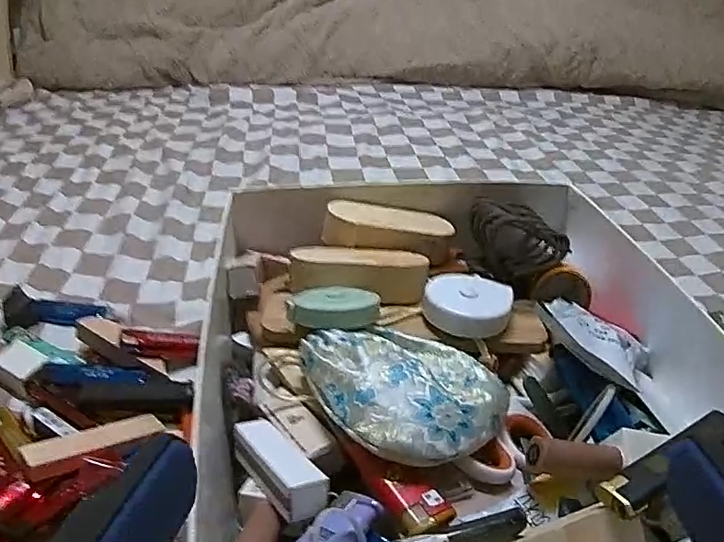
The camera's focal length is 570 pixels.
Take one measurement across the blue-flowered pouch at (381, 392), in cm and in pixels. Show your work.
True size ≈ 9.7 cm
Opposite edges: (305, 372), (500, 424)
Size in the image = √((500 − 305)² + (424 − 372)²) = 202 px
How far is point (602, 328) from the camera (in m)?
0.298
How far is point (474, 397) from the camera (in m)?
0.268
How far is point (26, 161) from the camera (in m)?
0.622
